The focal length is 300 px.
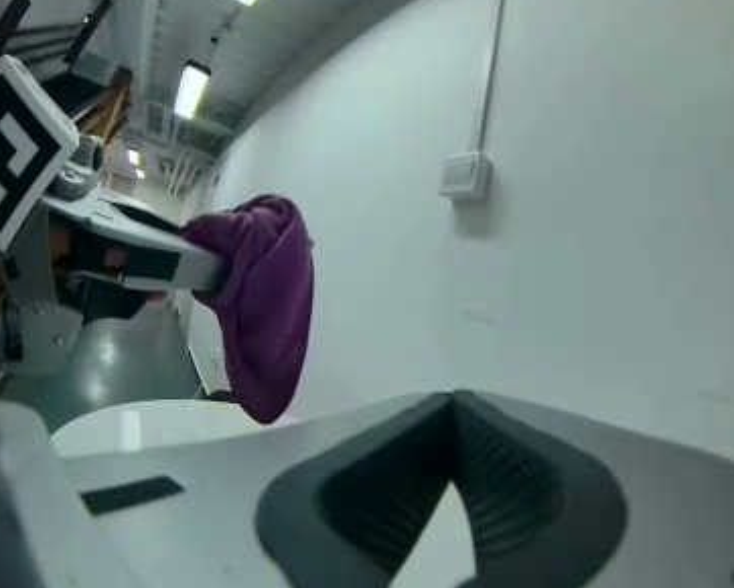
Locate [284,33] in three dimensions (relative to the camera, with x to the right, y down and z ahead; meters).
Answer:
(-0.705, -1.779, 1.758)

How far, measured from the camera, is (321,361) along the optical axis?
0.936 metres

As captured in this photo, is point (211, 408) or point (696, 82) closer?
point (696, 82)

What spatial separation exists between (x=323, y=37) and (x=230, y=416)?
2110 millimetres

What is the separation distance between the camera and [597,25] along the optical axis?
1.093 feet

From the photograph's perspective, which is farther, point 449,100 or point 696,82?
point 449,100

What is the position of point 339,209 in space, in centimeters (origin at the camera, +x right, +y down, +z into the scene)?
(-9.3, -26.3, 96.7)

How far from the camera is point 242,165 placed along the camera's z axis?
2.398 m

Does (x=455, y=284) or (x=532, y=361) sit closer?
(x=532, y=361)

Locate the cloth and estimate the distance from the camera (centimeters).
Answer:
(272, 305), 24.1 centimeters

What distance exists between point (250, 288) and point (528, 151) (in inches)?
19.88

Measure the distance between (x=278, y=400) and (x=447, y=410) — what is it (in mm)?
203

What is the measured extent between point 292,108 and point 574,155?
5.671 feet

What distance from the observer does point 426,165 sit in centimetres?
67.4

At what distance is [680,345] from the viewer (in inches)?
10.34

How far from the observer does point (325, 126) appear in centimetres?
120.1

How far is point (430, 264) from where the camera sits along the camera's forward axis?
2.064 feet

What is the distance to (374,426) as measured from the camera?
3.72 inches
